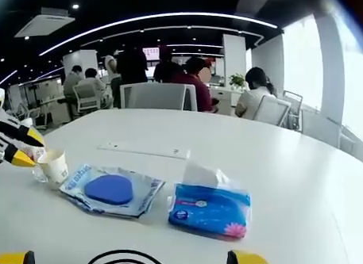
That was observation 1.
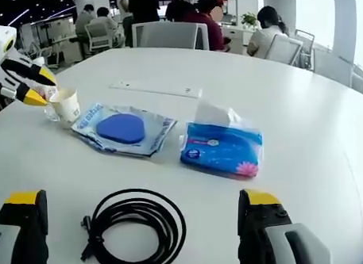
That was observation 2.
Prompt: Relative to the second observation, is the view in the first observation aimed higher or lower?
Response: higher

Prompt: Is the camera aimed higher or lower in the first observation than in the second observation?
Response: higher

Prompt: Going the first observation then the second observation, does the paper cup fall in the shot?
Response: no

